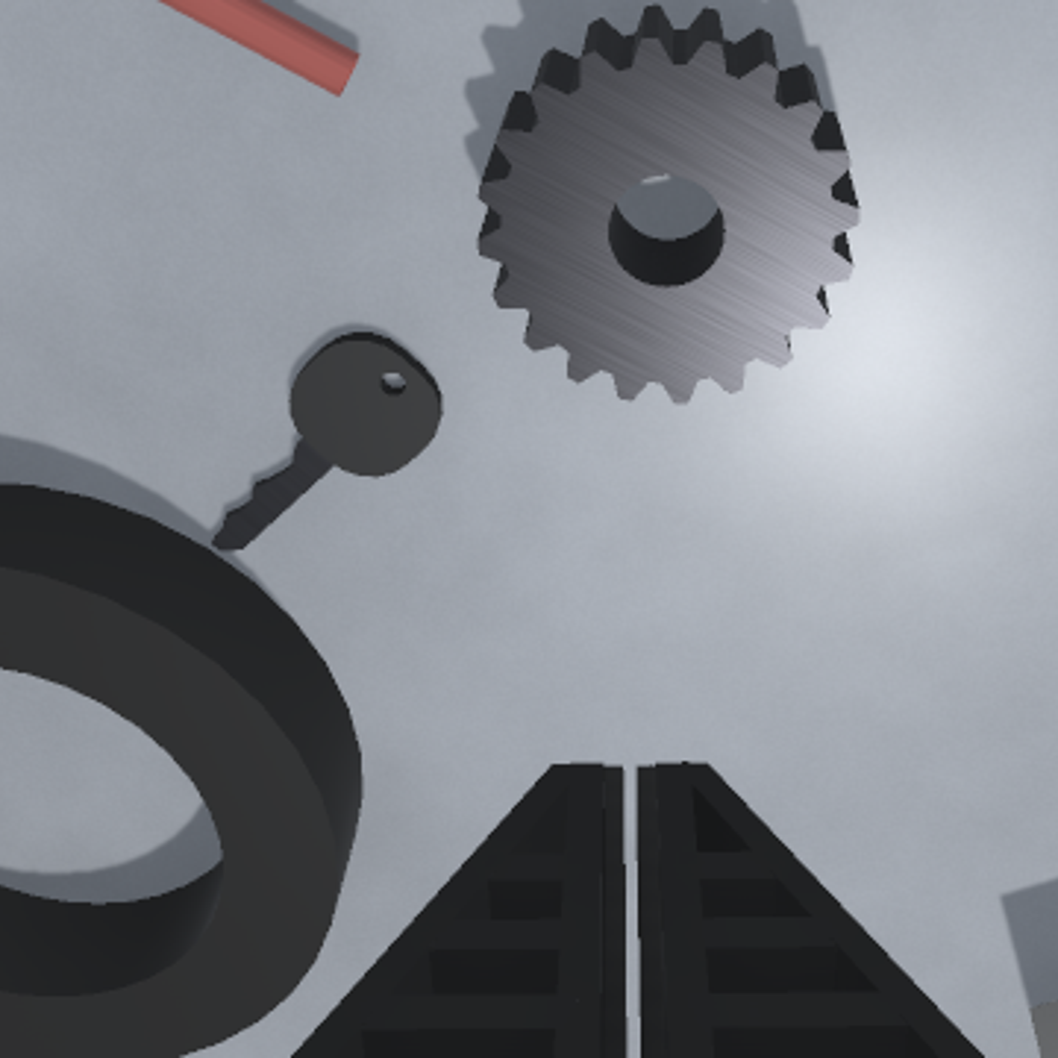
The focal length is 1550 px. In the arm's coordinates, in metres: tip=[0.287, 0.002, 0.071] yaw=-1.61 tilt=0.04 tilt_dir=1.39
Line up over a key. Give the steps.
Key: pixel (345, 424)
Where the gripper would land: (656, 295)
Offset right in the picture ≈ -0.050 m
Offset up in the picture ≈ -0.028 m
Picture right, in the arm's axes = (cos(yaw), sin(yaw)) = (cos(-1.61), sin(-1.61)) = (-0.039, -0.999)
Picture up, in the arm's axes = (-sin(yaw), cos(yaw)) = (0.999, -0.039)
Move = offset right * picture right + offset up * picture up = -0.050 * (-0.039, -0.999) + (-0.028) * (0.999, -0.039) = (-0.026, 0.051) m
Goal = tip + move = (0.287, 0.002) + (-0.026, 0.051) = (0.261, 0.053) m
Distance to move = sqrt((-0.026)^2 + 0.051^2) = 0.057 m
Already lined up (within 0.02 m)? 0.057 >= 0.02, so no
